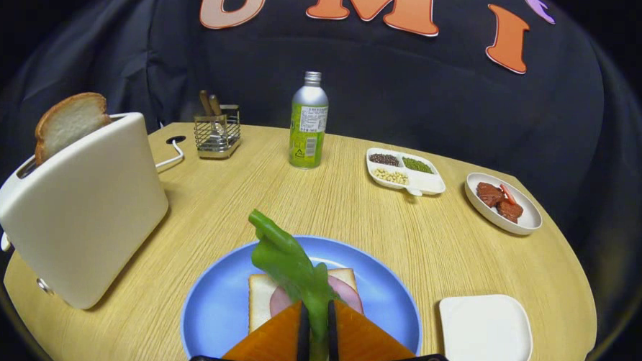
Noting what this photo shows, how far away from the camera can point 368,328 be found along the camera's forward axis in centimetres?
9.3

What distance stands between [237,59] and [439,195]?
726 millimetres

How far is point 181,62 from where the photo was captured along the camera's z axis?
0.680 m

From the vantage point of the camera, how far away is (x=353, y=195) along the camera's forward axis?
0.377 metres

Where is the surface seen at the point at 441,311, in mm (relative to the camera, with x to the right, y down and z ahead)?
(125, 147, 181)

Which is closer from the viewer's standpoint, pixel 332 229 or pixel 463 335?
pixel 463 335

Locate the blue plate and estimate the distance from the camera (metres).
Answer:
[213, 307], 0.158 metres

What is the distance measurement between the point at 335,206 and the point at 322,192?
0.042 m

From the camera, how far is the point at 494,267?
0.815 feet

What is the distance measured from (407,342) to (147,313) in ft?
0.798

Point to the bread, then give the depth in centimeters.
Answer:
(265, 293), 17.7 centimeters

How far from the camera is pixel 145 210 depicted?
0.714ft

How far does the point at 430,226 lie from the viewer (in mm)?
324

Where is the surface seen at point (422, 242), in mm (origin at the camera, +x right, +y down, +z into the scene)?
(139, 93, 289)

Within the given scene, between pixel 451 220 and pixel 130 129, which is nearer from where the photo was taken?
pixel 130 129

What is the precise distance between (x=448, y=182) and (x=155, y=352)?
22.81 inches

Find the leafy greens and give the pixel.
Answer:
[292,267]

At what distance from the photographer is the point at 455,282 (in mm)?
227

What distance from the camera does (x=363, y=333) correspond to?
88 millimetres

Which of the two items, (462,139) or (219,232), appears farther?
(462,139)
